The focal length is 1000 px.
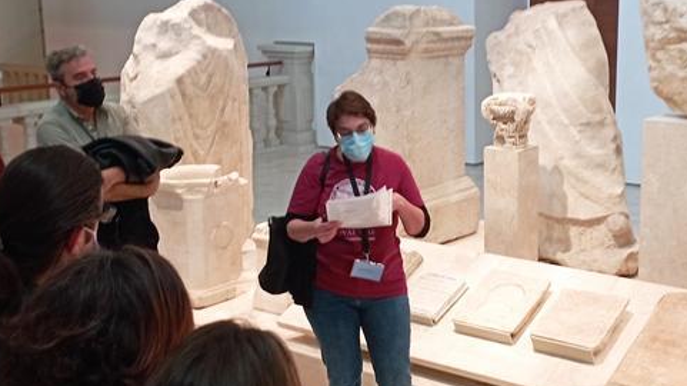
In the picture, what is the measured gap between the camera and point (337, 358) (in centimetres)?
375

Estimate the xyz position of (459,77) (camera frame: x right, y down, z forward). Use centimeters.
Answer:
(75, -74, 639)

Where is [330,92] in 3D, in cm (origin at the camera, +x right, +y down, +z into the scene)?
(-14, -113, 1127)

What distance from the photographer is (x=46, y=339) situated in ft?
5.18

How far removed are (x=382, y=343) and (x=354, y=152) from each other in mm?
727

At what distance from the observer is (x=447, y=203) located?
246 inches

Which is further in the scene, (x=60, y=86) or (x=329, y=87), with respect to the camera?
(x=329, y=87)

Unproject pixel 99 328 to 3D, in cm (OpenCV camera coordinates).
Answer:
(-37, 21, 158)

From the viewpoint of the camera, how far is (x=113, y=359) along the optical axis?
157cm

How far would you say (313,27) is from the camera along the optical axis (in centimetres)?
1134

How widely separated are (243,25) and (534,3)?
3624 mm

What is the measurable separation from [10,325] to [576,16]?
5044 millimetres

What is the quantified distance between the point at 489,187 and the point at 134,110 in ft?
6.61

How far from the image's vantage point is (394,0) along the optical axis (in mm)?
10512

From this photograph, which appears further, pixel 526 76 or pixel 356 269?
pixel 526 76

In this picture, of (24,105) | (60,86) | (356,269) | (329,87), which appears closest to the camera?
(356,269)

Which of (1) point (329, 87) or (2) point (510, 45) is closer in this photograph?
(2) point (510, 45)

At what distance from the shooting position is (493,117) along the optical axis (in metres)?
5.56

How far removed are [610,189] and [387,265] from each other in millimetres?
2739

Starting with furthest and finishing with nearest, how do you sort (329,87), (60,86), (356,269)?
1. (329,87)
2. (60,86)
3. (356,269)

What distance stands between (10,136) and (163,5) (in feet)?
8.52

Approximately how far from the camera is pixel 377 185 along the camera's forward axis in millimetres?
3652

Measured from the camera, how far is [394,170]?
12.1ft
